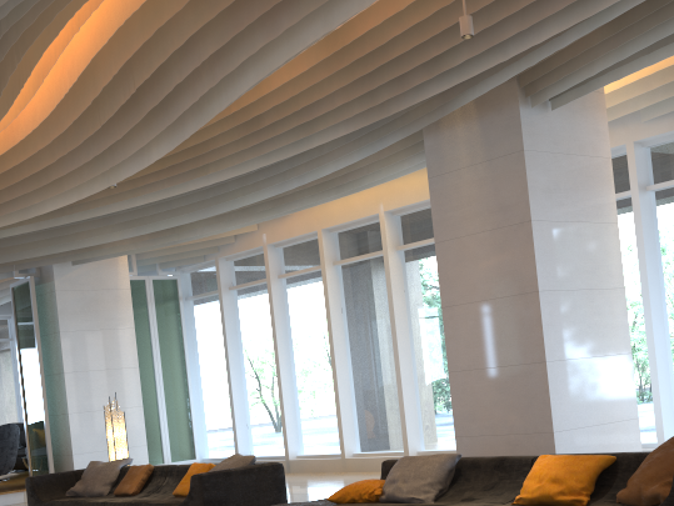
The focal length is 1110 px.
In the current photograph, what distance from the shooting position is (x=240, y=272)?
1810 cm

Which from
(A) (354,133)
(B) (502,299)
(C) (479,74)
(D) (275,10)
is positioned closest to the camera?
(D) (275,10)

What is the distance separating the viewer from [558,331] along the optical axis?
974 centimetres

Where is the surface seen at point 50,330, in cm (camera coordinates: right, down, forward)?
(-438, 121, 1740)

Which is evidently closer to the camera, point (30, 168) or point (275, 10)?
point (275, 10)

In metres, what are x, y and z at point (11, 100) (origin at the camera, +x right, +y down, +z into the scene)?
(-2.76, -1.28, 9.96)

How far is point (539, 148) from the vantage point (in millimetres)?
9942

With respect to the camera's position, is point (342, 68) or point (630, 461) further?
point (342, 68)

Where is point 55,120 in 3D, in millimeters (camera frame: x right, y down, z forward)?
(-2617, -1216, 10842)

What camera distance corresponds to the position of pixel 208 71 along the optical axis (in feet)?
28.7

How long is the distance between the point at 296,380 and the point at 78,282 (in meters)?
3.69

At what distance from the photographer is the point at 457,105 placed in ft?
31.8

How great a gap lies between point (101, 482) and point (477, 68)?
252 inches

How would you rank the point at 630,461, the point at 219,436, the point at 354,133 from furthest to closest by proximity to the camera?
the point at 219,436
the point at 354,133
the point at 630,461

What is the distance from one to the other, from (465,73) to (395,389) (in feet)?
23.5

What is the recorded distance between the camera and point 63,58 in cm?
977

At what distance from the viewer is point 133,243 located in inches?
643

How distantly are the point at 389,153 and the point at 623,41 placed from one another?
408 cm

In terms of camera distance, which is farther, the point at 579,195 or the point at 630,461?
the point at 579,195

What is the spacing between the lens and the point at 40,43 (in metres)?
8.74

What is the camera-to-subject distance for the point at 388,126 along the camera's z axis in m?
10.8

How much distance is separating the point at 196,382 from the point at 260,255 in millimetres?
2912

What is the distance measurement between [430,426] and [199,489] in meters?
5.54
